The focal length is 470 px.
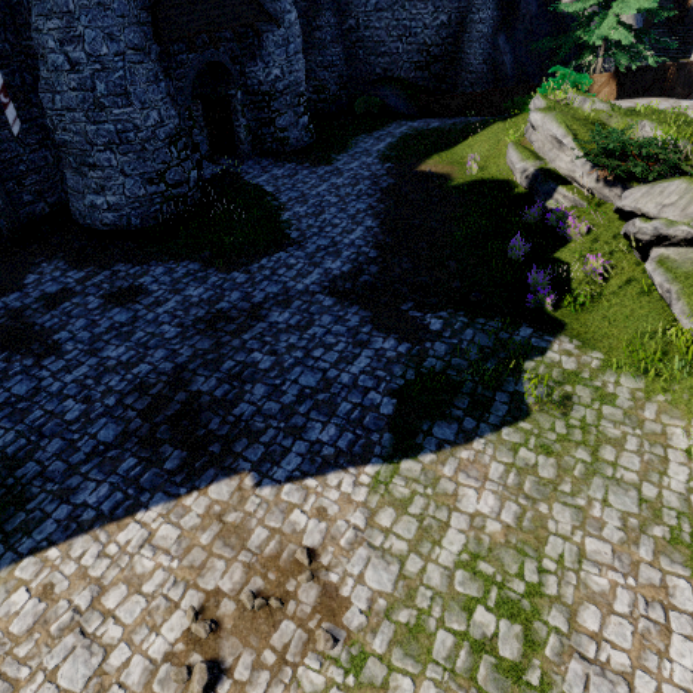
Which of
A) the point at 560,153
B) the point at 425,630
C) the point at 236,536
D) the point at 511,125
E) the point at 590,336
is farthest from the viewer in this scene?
the point at 511,125

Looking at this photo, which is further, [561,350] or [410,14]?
[410,14]

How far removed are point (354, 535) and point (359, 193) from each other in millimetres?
13047

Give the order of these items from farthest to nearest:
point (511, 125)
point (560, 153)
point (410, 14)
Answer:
point (410, 14) > point (511, 125) > point (560, 153)

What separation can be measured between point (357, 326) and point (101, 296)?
7.05 metres

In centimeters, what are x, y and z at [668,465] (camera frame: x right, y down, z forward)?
(515, 187, 821)

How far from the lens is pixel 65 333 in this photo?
1117 centimetres

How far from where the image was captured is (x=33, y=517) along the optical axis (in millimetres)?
7473

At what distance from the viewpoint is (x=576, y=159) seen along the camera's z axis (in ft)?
43.8

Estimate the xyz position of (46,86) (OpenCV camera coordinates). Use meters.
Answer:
(-9.12, -7.89, 13.17)

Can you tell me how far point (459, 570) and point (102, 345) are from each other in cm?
886

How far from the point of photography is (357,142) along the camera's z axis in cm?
2169

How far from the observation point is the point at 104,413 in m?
9.19

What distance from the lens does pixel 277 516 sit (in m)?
7.41

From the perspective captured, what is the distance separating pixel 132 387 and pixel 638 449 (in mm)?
9426

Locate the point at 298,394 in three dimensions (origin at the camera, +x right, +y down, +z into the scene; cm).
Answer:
(-97, 90, 928)

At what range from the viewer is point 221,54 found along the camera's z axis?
16920mm

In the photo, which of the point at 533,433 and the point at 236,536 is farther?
the point at 533,433

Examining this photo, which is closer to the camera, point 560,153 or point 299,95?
point 560,153

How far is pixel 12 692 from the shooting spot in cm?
570

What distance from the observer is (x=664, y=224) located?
1048 centimetres

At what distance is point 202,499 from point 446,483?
12.8ft

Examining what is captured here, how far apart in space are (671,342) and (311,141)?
17.7 meters
